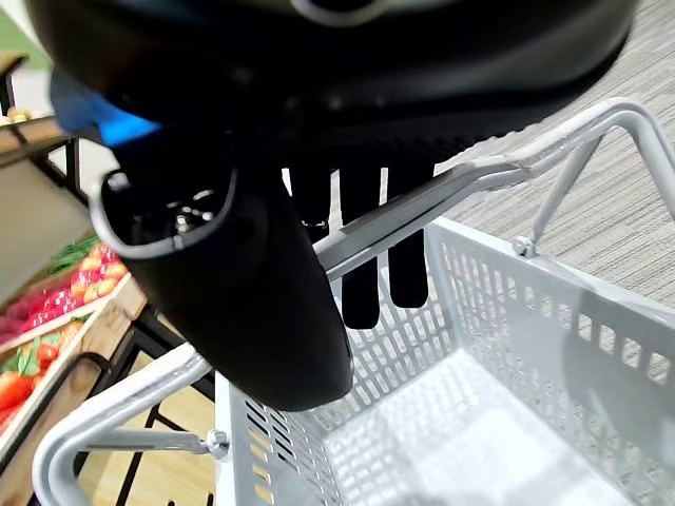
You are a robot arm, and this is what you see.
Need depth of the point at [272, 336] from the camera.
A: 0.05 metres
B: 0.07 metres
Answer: B
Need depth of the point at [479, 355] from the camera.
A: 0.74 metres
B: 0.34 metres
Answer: B
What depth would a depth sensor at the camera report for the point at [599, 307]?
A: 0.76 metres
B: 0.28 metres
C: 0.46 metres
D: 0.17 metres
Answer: D
